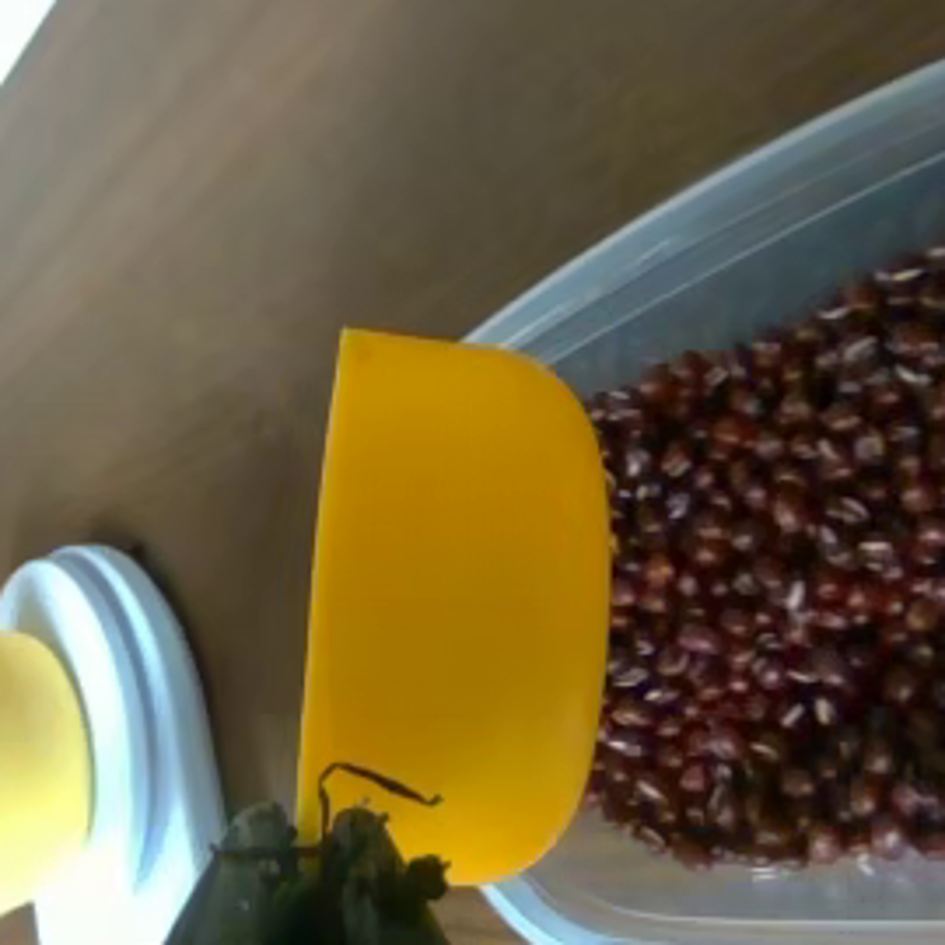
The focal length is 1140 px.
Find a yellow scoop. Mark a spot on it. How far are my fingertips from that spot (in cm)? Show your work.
Where the fingertips would meet: pixel (320, 864), depth ≈ 9.5 cm
Yellow scoop: pixel (460, 586), depth ≈ 10.8 cm
Forward = object depth - fingertip depth = 10.8 - 9.5 = 1.3 cm
Right of the fingertips ≈ 1.3 cm
Down from the fingertips ≈ -2.2 cm
Straight-line distance = √(forward² + right² + down²) = √(1.3² + 1.3² + (-2.2)²) = 2.9 cm
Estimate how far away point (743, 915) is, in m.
0.19
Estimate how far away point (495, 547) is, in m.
0.11
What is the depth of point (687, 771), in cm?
20.9
